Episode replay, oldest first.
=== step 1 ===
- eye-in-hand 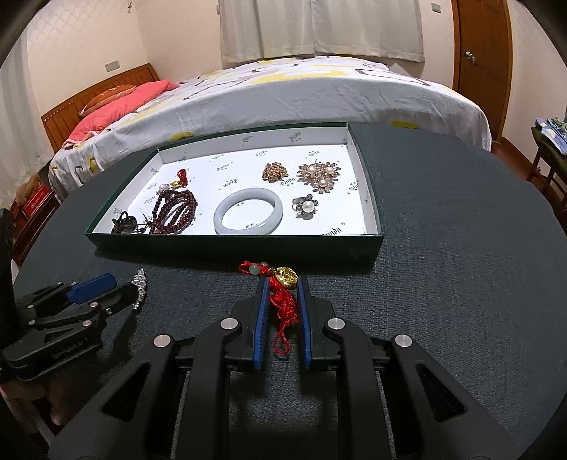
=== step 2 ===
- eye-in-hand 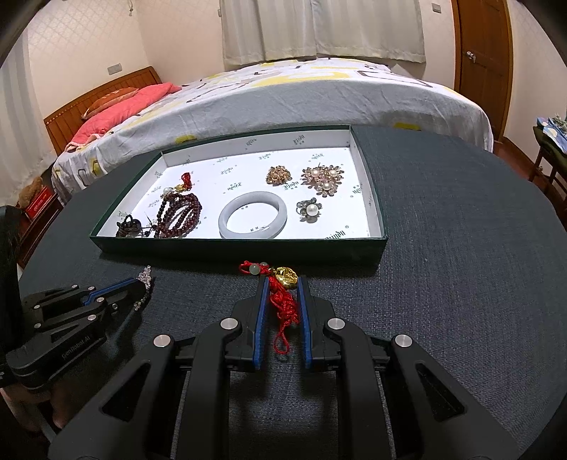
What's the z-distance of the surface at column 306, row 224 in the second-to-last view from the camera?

The depth is 197mm.

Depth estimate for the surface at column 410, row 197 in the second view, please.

Depth: 213mm.

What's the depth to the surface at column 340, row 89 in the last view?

It's about 398mm away.

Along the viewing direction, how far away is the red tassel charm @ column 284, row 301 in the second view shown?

Depth: 115mm.

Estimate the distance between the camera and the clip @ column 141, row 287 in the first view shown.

Roughly 163mm from the viewpoint.

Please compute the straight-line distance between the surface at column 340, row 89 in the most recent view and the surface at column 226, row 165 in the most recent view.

Just about 309mm.

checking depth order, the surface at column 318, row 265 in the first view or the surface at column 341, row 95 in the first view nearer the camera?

The nearer one is the surface at column 318, row 265 in the first view.

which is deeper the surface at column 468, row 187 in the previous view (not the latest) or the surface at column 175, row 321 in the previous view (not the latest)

I think the surface at column 468, row 187 in the previous view (not the latest).

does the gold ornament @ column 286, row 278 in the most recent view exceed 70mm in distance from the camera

Yes

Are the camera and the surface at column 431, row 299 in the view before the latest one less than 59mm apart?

No

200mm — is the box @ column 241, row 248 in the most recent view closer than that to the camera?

Yes

